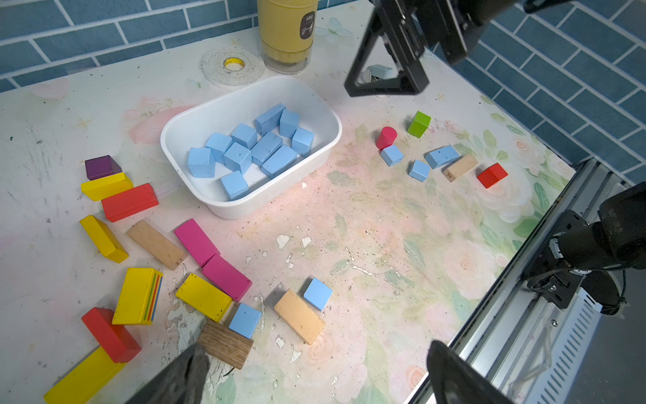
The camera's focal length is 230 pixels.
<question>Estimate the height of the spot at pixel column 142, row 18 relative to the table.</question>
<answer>Roughly 1.6 in</answer>
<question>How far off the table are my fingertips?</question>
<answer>Roughly 8.3 in</answer>
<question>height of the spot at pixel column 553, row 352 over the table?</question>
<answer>Roughly 0.0 in</answer>
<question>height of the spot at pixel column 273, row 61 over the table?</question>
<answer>Roughly 1.2 in</answer>
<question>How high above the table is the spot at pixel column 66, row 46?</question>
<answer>Roughly 1.0 in</answer>
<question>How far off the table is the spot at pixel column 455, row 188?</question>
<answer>Roughly 0.0 in</answer>
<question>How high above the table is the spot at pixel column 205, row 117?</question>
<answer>Roughly 2.3 in</answer>
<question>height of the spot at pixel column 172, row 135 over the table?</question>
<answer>Roughly 2.2 in</answer>
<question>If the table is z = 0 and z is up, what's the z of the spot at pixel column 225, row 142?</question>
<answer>Roughly 1.4 in</answer>
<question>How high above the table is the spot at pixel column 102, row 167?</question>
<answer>Roughly 1.0 in</answer>
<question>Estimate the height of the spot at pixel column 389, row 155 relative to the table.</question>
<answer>Roughly 0.7 in</answer>
